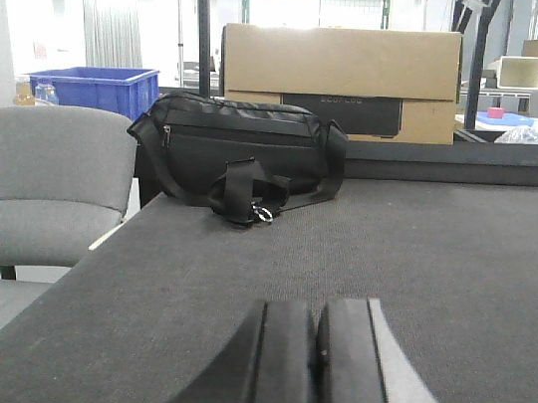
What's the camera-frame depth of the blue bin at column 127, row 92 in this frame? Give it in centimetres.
About 151 cm

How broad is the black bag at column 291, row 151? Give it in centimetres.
About 32 cm

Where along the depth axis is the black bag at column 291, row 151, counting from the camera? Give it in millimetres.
About 821 mm

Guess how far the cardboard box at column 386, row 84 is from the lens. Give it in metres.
About 0.94 m

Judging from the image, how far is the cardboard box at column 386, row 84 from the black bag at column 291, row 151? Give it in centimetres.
About 25 cm

